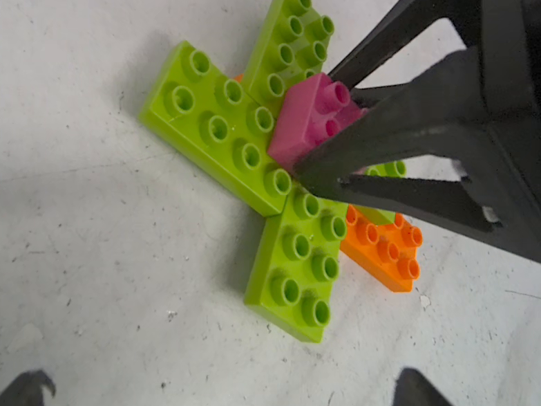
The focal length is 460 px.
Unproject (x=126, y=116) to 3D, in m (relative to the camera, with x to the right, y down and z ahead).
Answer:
(-0.051, -0.028, 0.156)

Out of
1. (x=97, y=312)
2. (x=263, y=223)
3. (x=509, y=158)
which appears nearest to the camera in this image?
(x=509, y=158)

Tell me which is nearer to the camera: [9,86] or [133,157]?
[9,86]

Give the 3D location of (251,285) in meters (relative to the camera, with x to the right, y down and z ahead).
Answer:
(-0.008, 0.026, 0.171)

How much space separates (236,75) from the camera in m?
0.195

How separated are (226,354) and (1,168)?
99mm

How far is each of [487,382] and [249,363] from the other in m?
0.180

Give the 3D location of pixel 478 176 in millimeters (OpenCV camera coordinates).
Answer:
(51, -8, 130)

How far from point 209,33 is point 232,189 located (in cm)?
6.6

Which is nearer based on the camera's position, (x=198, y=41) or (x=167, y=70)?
(x=167, y=70)

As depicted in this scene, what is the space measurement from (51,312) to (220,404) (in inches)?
2.70

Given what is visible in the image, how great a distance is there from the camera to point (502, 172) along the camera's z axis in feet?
0.407

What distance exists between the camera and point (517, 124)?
10.9 cm

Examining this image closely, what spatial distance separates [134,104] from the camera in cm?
15.9

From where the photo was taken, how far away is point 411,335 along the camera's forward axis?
10.24 inches

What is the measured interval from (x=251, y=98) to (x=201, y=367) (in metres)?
0.090

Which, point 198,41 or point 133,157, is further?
point 198,41

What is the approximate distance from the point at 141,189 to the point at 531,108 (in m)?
0.112

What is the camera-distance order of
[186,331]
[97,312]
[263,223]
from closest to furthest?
[97,312] < [186,331] < [263,223]

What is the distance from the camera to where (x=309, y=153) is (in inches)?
6.61

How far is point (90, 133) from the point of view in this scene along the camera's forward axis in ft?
0.476

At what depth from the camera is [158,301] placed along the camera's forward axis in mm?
158

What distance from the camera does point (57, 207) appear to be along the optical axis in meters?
0.135
